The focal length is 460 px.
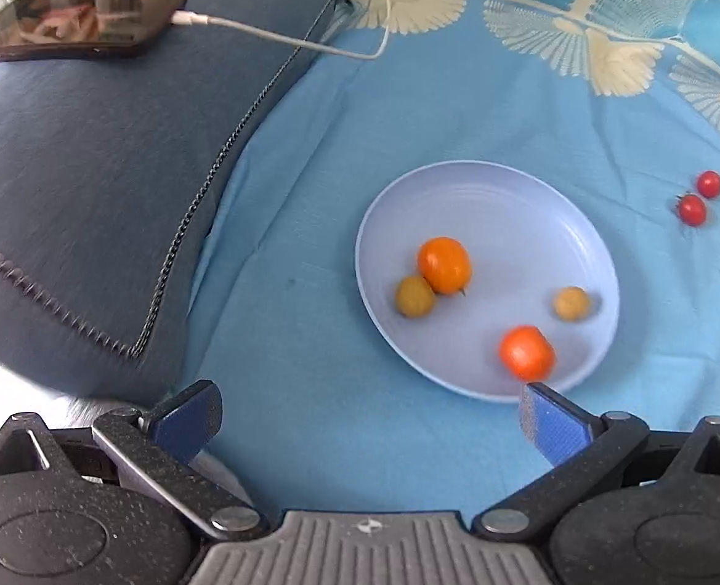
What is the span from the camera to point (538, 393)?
124 millimetres

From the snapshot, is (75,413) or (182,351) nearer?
(75,413)

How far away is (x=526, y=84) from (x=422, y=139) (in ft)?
0.527

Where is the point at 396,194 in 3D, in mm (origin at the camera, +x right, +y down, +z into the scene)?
(27, -72, 331)

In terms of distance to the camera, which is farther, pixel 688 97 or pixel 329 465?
pixel 688 97

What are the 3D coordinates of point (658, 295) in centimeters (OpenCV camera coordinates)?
(24.9, 0.4, 32.5)

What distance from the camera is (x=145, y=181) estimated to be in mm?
239

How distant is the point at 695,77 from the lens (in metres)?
0.456

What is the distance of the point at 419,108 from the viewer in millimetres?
412

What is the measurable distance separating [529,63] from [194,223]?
40.8cm

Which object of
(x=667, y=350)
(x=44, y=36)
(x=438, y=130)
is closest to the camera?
(x=44, y=36)

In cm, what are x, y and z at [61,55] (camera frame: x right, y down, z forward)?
(-17.8, -13.7, 20.1)

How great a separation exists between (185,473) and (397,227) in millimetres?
272

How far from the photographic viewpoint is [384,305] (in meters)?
0.299

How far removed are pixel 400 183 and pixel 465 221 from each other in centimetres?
5.7

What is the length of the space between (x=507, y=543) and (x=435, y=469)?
22.0 cm

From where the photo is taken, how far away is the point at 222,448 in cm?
26.5

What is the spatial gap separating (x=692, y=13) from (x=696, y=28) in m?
0.024

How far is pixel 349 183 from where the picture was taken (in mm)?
362

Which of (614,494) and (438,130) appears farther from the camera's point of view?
(438,130)

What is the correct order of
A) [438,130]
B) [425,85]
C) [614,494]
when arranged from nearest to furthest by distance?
1. [614,494]
2. [438,130]
3. [425,85]

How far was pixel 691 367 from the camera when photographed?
286 mm

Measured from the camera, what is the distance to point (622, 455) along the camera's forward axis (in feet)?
0.247
